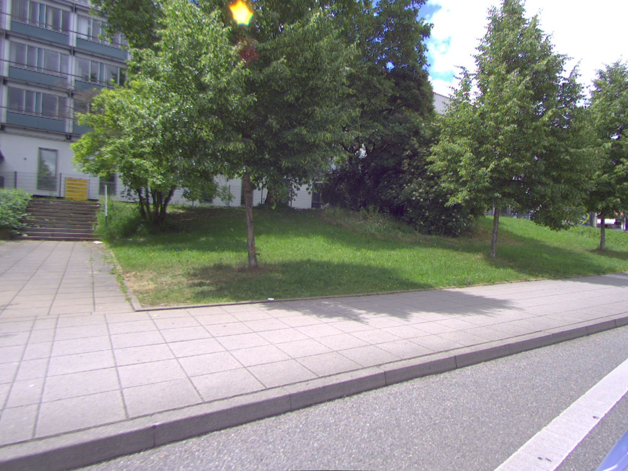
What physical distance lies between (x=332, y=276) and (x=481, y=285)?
3543mm

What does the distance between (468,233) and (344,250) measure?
9.89 metres

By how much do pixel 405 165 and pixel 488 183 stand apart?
7775mm

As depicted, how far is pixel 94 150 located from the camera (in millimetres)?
14783

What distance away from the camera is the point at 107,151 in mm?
12479

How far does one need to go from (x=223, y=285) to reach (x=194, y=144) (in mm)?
2761

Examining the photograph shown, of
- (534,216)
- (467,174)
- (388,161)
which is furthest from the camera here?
(388,161)

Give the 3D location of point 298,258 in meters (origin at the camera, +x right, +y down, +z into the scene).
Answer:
(-0.40, 0.61, 10.78)

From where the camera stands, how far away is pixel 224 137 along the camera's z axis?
24.7 feet

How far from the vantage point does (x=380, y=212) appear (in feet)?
68.6

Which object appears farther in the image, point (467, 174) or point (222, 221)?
point (222, 221)

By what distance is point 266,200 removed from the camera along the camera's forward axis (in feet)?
75.1

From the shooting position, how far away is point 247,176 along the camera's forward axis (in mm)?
9008

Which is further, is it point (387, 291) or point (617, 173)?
point (617, 173)

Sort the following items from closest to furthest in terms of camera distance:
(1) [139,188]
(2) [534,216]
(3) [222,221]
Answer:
(2) [534,216]
(1) [139,188]
(3) [222,221]

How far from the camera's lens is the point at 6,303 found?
18.5 ft

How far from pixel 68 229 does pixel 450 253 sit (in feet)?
49.8

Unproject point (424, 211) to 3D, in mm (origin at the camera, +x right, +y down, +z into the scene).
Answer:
(5423, -1126, 18827)

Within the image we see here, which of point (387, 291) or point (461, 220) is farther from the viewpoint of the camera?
point (461, 220)

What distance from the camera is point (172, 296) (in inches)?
251

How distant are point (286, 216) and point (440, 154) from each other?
8332 mm

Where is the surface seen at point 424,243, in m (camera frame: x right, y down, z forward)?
(4.56, 0.32, 15.82)

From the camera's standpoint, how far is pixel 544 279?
10.5 m
